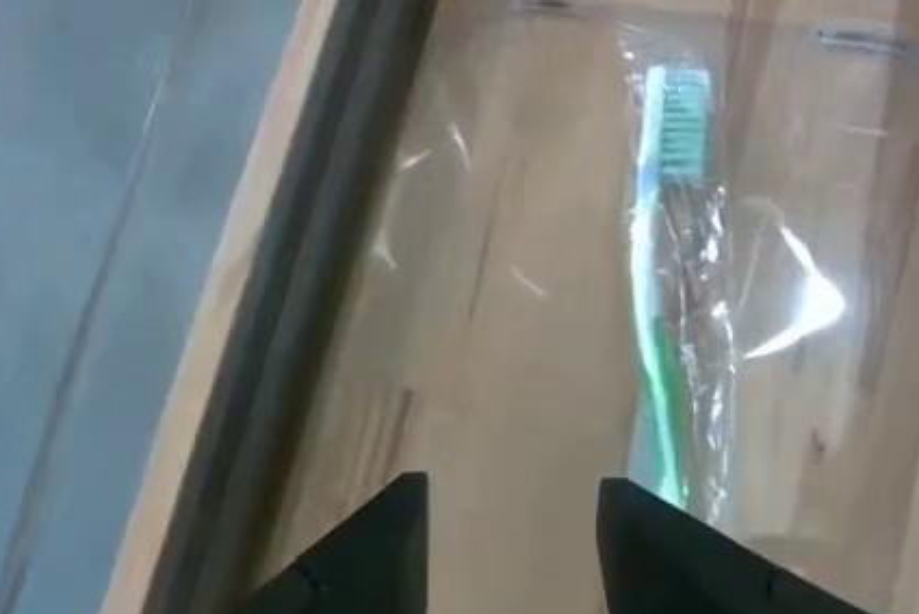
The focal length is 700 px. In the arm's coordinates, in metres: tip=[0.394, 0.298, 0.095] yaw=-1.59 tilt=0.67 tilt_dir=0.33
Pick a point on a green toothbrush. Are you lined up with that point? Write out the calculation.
Green toothbrush: pixel (662, 326)
Going straight down, the gripper lands at: (578, 549)
Offset right in the image: about 0.025 m
Offset up in the image: about 0.056 m
Image right, in the arm's axes = (cos(yaw), sin(yaw)) = (cos(-1.59), sin(-1.59)) = (-0.019, -1.000)
Image up, in the arm's axes = (-sin(yaw), cos(yaw)) = (1.000, -0.019)
Move = offset right * image right + offset up * image up = 0.025 * (-0.019, -1.000) + 0.056 * (1.000, -0.019) = (0.056, -0.026) m
New position = tip + move = (0.394, 0.298) + (0.056, -0.026) = (0.450, 0.272) m
Distance to move = sqrt(0.056^2 + (-0.026)^2) = 0.062 m
Lined up (within 0.02 m)? 0.062 >= 0.02, so no
